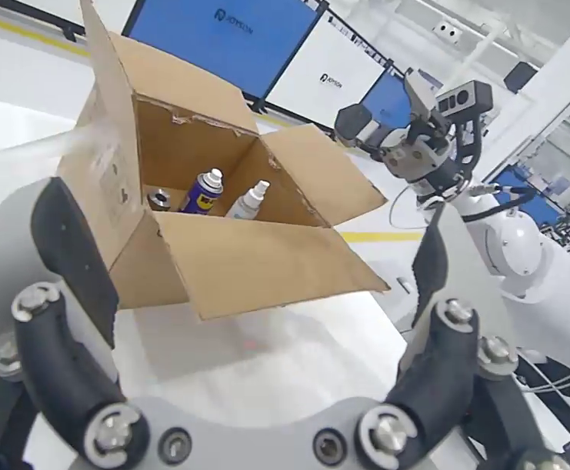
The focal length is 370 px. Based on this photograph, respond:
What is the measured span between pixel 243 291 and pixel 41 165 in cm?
39.7

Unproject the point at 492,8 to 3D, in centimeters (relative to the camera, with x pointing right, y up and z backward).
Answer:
(487.1, 526.5, -816.7)

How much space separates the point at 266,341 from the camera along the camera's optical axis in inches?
22.03

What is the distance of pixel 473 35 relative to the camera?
820.1 centimetres

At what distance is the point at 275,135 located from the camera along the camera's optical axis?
2.198 feet

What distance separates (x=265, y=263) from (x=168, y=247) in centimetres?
10.3

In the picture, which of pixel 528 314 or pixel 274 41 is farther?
pixel 274 41

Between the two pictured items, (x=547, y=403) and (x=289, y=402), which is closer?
(x=289, y=402)

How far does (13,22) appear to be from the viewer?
74.54 inches

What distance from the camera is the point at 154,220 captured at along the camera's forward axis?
0.33m

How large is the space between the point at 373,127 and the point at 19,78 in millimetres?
1938

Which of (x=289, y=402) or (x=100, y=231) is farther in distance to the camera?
(x=289, y=402)

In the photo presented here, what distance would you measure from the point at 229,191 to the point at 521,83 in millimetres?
8538

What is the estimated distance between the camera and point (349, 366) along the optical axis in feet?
2.11

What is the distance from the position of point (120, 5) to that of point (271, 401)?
8.618 feet

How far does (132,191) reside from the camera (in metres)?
0.34

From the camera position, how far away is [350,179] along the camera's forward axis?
24.78 inches

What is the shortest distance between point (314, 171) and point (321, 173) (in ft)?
0.04

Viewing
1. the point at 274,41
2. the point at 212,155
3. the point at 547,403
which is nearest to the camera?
the point at 212,155

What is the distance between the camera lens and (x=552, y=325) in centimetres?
42.4

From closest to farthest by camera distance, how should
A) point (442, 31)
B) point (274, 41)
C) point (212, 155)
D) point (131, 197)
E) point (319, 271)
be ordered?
point (131, 197) < point (319, 271) < point (212, 155) < point (274, 41) < point (442, 31)

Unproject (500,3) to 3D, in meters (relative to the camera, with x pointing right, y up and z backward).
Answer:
(5.009, 5.323, -8.072)

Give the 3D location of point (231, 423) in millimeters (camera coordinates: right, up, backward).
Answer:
(-61, -211, -431)
